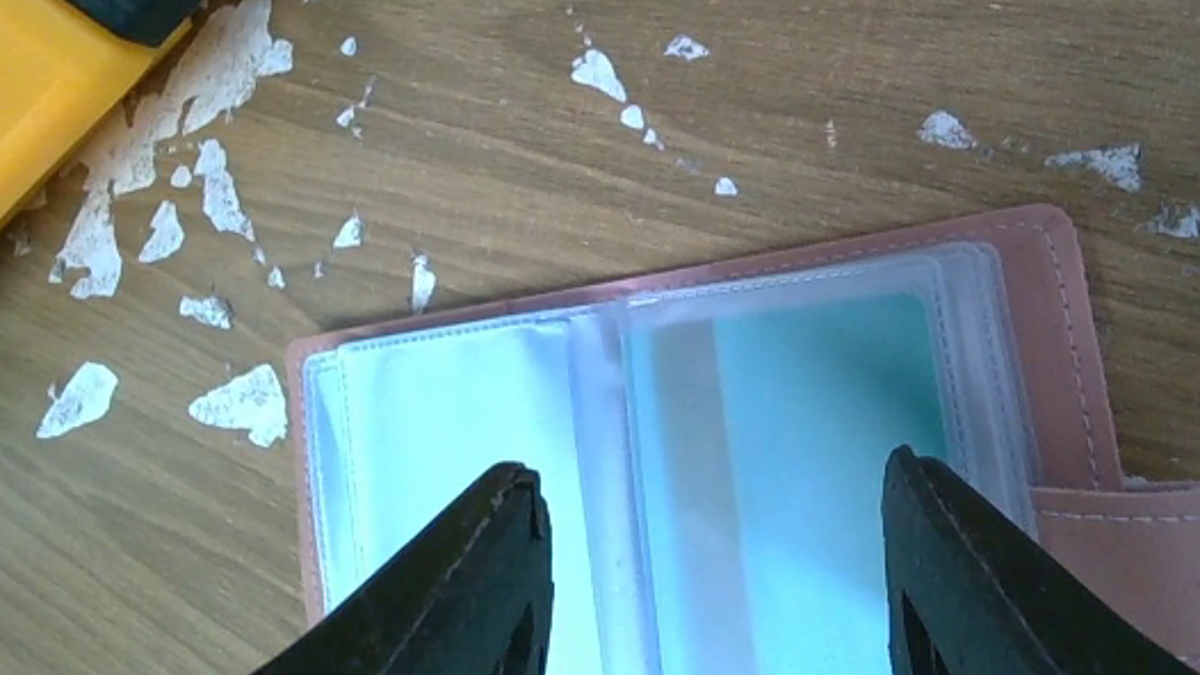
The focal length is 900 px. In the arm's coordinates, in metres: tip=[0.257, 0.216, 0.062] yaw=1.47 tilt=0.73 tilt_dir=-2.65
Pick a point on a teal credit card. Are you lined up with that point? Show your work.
Teal credit card: pixel (767, 416)
Where the gripper would land if lowered vertically: (828, 462)
Gap right in the picture ≈ -0.010 m
Gap up in the picture ≈ 0.006 m
Picture right, in the arm's axes = (cos(yaw), sin(yaw)) = (cos(1.47), sin(1.47)) = (0.101, 0.995)
Picture up, in the arm's axes = (-sin(yaw), cos(yaw)) = (-0.995, 0.101)
Move = gap right × picture right + gap up × picture up = -0.010 × (0.101, 0.995) + 0.006 × (-0.995, 0.101) = (-0.007, -0.009) m
Target = tip + move = (0.257, 0.216) + (-0.007, -0.009) = (0.250, 0.207) m
Length of the move = √((-0.007)² + (-0.009)²) = 0.011 m
Lined up (within 0.02 m)? 0.011 < 0.02, so yes
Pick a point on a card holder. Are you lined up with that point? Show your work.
Card holder: pixel (706, 416)
Where the gripper would land if lowered vertically: (828, 462)
Gap right in the picture ≈ -0.021 m
Gap up in the picture ≈ 0.005 m
Picture right, in the arm's axes = (cos(yaw), sin(yaw)) = (cos(1.47), sin(1.47)) = (0.101, 0.995)
Picture up, in the arm's axes = (-sin(yaw), cos(yaw)) = (-0.995, 0.101)
Move = gap right × picture right + gap up × picture up = -0.021 × (0.101, 0.995) + 0.005 × (-0.995, 0.101) = (-0.007, -0.020) m
Target = tip + move = (0.257, 0.216) + (-0.007, -0.020) = (0.250, 0.196) m
Length of the move = √((-0.007)² + (-0.020)²) = 0.021 m
Lined up (within 0.02 m)? 0.021 ≥ 0.02, so no
